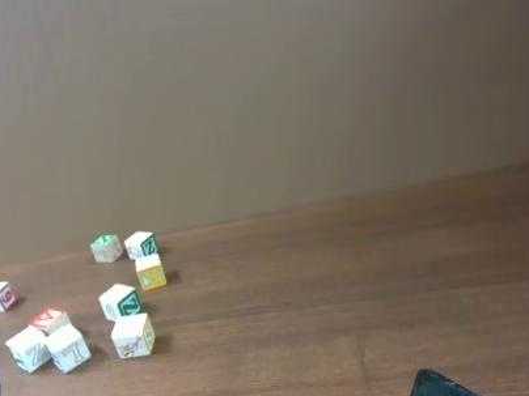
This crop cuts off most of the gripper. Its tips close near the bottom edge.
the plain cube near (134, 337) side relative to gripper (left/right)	left
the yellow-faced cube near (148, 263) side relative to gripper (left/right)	left
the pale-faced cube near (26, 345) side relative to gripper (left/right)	left
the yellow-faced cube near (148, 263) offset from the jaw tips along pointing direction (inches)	14.9
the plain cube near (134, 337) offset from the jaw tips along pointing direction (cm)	24.1
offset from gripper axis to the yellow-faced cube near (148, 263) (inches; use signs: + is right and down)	[-2.7, 6.8]
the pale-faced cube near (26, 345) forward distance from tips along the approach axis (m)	0.253
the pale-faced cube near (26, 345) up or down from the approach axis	down
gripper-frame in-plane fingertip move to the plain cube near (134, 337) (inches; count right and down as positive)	[-2.6, 6.9]
